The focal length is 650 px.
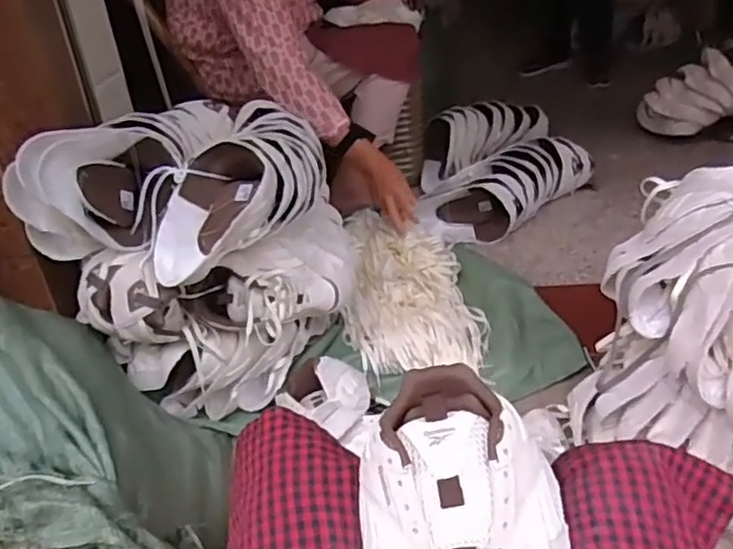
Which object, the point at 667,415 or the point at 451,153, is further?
the point at 451,153

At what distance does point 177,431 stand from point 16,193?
374mm

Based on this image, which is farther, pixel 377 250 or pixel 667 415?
pixel 377 250

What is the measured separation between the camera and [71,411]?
2.448 ft

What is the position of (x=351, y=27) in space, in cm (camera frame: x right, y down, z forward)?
(-3.3, -55.0, 145.3)

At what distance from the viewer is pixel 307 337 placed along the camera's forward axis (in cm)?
108.6

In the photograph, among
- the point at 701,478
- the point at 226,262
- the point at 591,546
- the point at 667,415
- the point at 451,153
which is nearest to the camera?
the point at 591,546

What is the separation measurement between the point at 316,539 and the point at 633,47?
2603mm

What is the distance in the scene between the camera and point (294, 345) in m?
1.064

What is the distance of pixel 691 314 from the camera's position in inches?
28.87

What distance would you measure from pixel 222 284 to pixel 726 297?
64.9cm

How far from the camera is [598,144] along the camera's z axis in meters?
1.895

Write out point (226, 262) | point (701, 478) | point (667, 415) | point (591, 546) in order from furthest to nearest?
point (226, 262) > point (667, 415) > point (701, 478) > point (591, 546)

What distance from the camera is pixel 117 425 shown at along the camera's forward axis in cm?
76.9

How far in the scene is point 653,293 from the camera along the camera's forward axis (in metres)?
0.779

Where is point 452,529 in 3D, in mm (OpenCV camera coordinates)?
(54, 161, 411)

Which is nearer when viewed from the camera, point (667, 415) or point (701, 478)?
point (701, 478)

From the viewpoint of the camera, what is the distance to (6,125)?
97.4cm

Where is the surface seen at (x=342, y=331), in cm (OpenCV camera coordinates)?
(-4.2, 10.1, 115.2)

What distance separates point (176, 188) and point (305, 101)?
39.8 cm

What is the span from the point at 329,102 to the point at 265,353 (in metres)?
0.528

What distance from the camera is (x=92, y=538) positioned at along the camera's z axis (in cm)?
60.1

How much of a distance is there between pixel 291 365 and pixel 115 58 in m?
0.782
